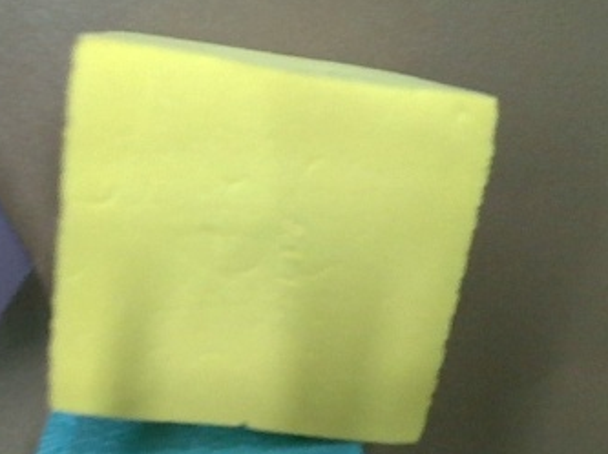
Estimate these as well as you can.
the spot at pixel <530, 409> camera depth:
18.8 cm
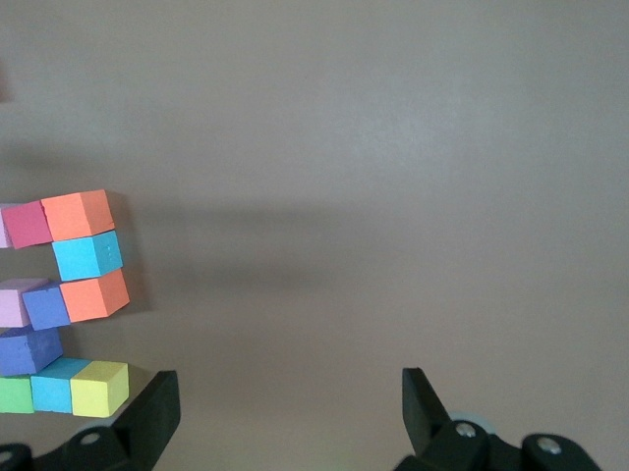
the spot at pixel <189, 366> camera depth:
62.5 cm
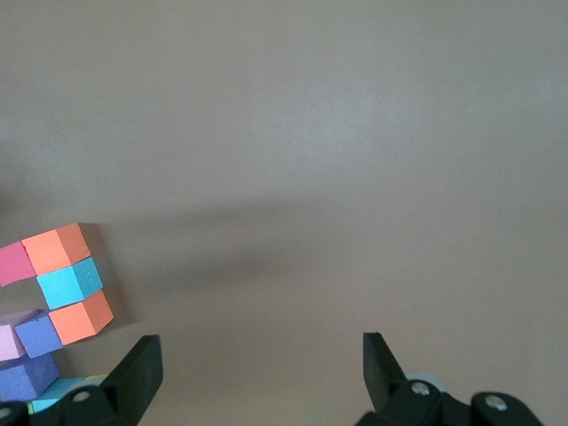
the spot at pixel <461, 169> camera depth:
57.7 cm
